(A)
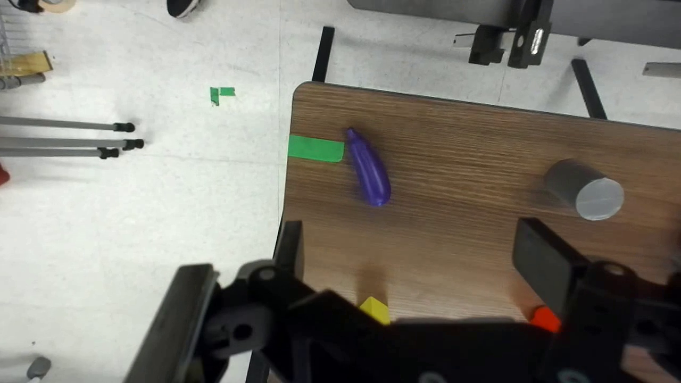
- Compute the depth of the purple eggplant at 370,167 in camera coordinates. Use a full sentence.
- Along the camera's viewing axis, the purple eggplant at 370,167 is 15.8 in out.
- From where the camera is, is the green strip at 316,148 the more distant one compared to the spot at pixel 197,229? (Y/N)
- N
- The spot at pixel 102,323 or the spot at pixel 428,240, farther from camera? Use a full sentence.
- Ranking the spot at pixel 102,323 and the spot at pixel 428,240 by depth, the farther comes out as the spot at pixel 102,323.
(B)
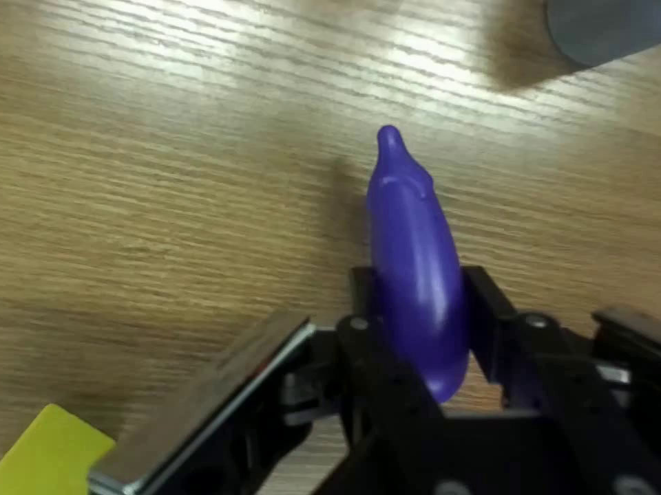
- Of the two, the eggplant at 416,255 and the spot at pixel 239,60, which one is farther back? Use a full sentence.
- Ranking the eggplant at 416,255 and the spot at pixel 239,60 by depth, the farther comes out as the spot at pixel 239,60.
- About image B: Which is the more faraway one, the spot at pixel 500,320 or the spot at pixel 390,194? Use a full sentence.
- When the spot at pixel 500,320 and the spot at pixel 390,194 are compared by camera distance, the farther is the spot at pixel 390,194.
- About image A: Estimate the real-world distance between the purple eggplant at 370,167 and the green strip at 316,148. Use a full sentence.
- The purple eggplant at 370,167 and the green strip at 316,148 sit about 2.7 in from each other.
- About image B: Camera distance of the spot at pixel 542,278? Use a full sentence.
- Measured from the camera, the spot at pixel 542,278 is 9.1 in away.
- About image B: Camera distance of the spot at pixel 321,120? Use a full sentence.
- The spot at pixel 321,120 sits 8.0 in from the camera.
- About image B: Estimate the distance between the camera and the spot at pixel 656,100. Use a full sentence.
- The spot at pixel 656,100 lies at roughly 9.1 in from the camera.
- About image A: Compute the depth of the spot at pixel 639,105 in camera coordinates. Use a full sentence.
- In camera coordinates, the spot at pixel 639,105 has a depth of 40.8 in.
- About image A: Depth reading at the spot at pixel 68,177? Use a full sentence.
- The spot at pixel 68,177 sits 48.6 in from the camera.
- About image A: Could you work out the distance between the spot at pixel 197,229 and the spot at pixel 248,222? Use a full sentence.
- The spot at pixel 197,229 and the spot at pixel 248,222 are 6.9 in apart.
